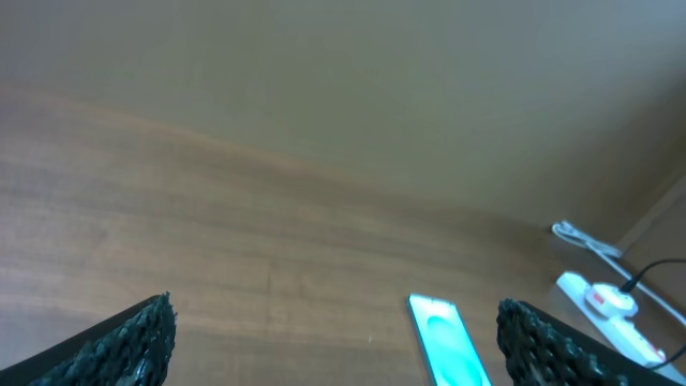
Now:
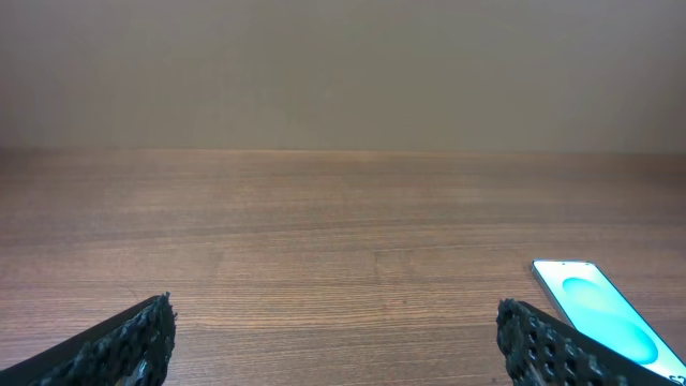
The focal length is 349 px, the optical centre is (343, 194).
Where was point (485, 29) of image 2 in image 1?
[418, 82]
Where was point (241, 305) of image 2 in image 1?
[118, 293]
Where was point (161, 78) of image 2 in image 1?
[79, 21]
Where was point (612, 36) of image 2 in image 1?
[511, 121]
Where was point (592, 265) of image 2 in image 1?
[453, 307]
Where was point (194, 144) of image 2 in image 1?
[101, 102]
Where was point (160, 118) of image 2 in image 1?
[65, 63]
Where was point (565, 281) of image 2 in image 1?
[430, 318]
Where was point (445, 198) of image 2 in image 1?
[348, 223]
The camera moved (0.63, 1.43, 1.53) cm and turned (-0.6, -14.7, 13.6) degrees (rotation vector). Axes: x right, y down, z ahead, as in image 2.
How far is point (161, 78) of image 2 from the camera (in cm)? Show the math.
In image 1: (79, 21)
Lens distortion: small
With the camera's turn undone = (79, 21) rotated by (0.6, 14.7, -13.6) degrees = (171, 90)
Parallax in y = 90 - 78 = 12 px
Pixels from centre = 90 - 194 = -104 px
Depth = (focal length * move down - pixels from centre * move ahead) / parallax = (349 * 1.43 - (-104) * 1.53) / 12 = (499.07 - (-159.12)) / 12 = 658.19 / 12 = 54.8 cm
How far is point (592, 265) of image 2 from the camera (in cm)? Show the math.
In image 1: (453, 307)
Lens distortion: small
With the camera's turn undone = (453, 307) rotated by (0.6, 14.7, -13.6) degrees = (589, 274)
Parallax in y = 274 - 265 = 9 px, too small to triangulate
Depth by eye ~ 36.9 cm
